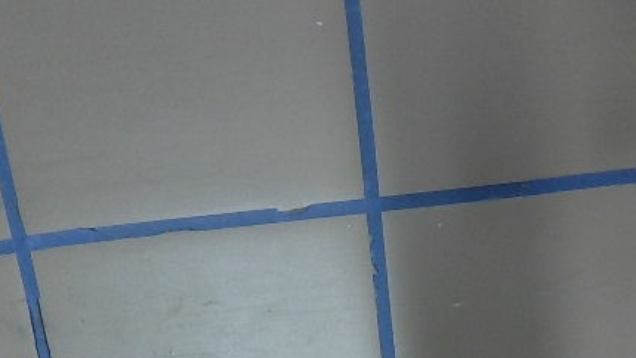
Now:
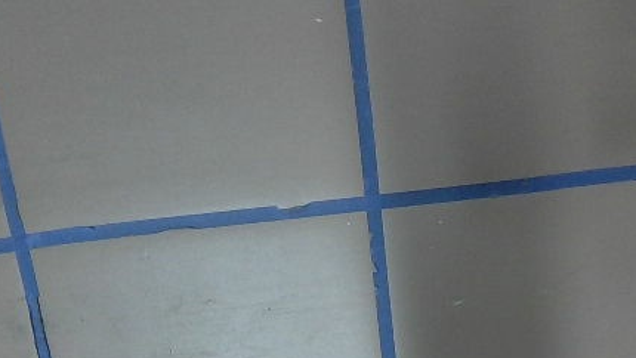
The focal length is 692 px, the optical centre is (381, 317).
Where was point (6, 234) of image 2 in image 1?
[7, 235]
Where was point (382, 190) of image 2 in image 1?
[381, 192]
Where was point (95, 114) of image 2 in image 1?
[96, 116]
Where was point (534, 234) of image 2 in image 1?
[534, 236]
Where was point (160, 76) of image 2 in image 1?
[161, 78]
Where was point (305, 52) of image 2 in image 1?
[305, 54]
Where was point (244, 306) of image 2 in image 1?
[244, 308]
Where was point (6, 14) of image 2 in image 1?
[7, 16]
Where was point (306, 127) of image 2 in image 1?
[307, 130]
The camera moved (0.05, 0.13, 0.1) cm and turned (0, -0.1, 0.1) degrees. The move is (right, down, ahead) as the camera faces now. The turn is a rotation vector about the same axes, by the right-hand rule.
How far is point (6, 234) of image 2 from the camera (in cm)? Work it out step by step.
Same point in image 1: (7, 235)
Lens distortion: small
Corrected for the turn = (7, 235) rotated by (0, 0.1, -0.1) degrees = (8, 236)
Parallax in x = 8 − 6 = 2 px, too small to triangulate
Depth ≈ 46.0 cm
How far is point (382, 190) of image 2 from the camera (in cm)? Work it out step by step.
Same point in image 1: (381, 192)
Lens distortion: small
Corrected for the turn = (381, 192) rotated by (0, 0.1, -0.1) degrees = (382, 192)
Parallax in y = 192 − 190 = 2 px, too small to triangulate
Depth ≈ 45.2 cm
